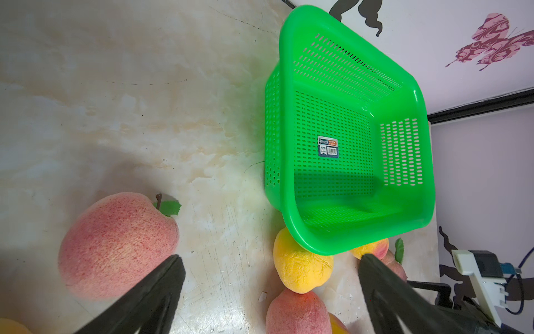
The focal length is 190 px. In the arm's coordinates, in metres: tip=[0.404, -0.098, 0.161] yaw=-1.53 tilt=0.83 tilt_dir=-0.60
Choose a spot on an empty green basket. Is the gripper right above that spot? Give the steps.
Empty green basket: pixel (341, 116)
Spot straight below the gripper: (199, 226)
Gap right in the image: about 0.259 m
Gap up in the image: about 0.177 m
Image right, in the arm's axes = (cos(yaw), sin(yaw)) = (cos(-1.53), sin(-1.53)) = (0.041, -0.999)
Image up, in the arm's axes = (-sin(yaw), cos(yaw)) = (0.999, 0.041)
Move = gap right * image right + gap up * image up = 0.259 * (0.041, -0.999) + 0.177 * (0.999, 0.041) = (0.187, -0.251) m
Target = tip + move = (0.404, -0.098) + (0.187, -0.251) = (0.591, -0.349) m
Length of the move = sqrt(0.187^2 + (-0.251)^2) = 0.313 m
Lined up (within 0.02 m)? 0.313 >= 0.02, so no
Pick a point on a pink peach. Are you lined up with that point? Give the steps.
Pink peach: pixel (118, 245)
Spot straight below the gripper: (199, 226)
Gap right in the image: about -0.068 m
Gap up in the image: about 0.003 m
Image right, in the arm's axes = (cos(yaw), sin(yaw)) = (cos(-1.53), sin(-1.53)) = (0.041, -0.999)
Image up, in the arm's axes = (-sin(yaw), cos(yaw)) = (0.999, 0.041)
Move = gap right * image right + gap up * image up = -0.068 * (0.041, -0.999) + 0.003 * (0.999, 0.041) = (0.000, 0.068) m
Target = tip + move = (0.404, -0.098) + (0.000, 0.068) = (0.404, -0.030) m
Length of the move = sqrt(0.000^2 + 0.068^2) = 0.068 m
Lined up (within 0.02 m)? 0.068 >= 0.02, so no
